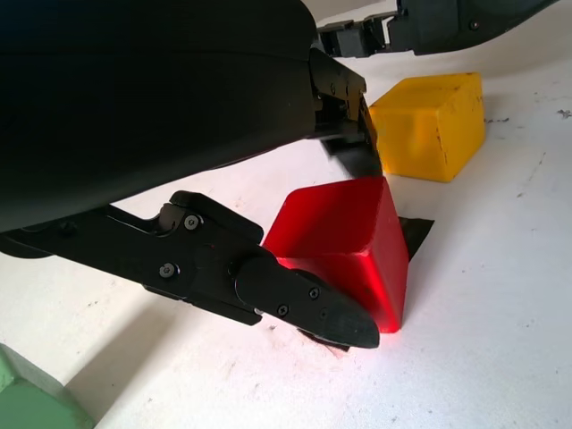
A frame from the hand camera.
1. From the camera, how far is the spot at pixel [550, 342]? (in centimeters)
13.4 cm
